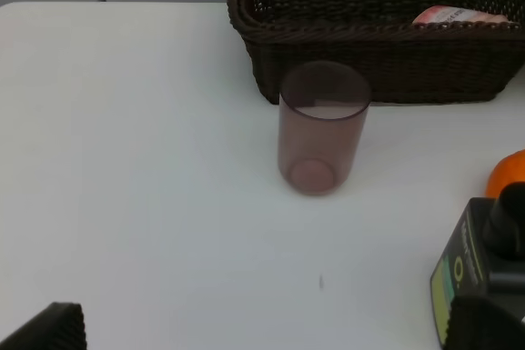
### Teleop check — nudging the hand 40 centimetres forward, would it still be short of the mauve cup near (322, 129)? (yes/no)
No

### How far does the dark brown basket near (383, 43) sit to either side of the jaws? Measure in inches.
The left/right gap between the gripper fingers and the dark brown basket near (383, 43) measures 4 inches right.

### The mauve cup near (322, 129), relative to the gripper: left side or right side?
To bring the tool in line with the mauve cup near (322, 129), nudge it right.

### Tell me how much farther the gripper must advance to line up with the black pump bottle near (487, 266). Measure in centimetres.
Moving straight along its axis, the tool tip reaches the level of the black pump bottle near (487, 266) after 16 centimetres.

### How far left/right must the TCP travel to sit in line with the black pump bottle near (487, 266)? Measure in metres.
Relative to the jaws, the side-to-side position of the black pump bottle near (487, 266) is 0.13 metres right.

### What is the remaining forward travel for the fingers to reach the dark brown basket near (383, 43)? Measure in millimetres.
Measured along the approach axis, the fingertips are short of the dark brown basket near (383, 43) by 373 millimetres.

